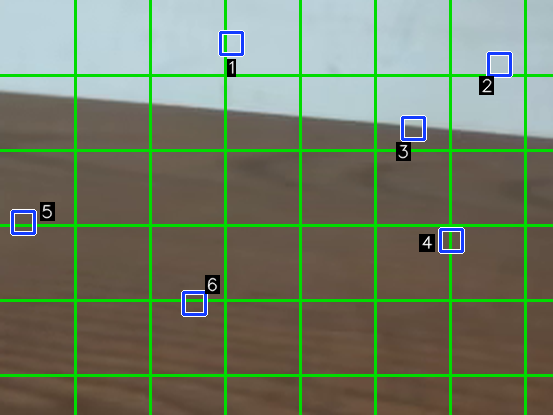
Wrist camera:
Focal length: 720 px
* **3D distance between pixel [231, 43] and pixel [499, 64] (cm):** 22.1
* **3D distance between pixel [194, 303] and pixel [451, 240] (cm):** 17.9
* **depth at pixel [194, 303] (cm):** 38.9
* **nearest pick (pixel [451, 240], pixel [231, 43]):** pixel [451, 240]
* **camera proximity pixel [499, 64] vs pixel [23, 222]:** pixel [23, 222]
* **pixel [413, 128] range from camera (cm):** 61.7
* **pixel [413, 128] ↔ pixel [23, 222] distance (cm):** 33.4
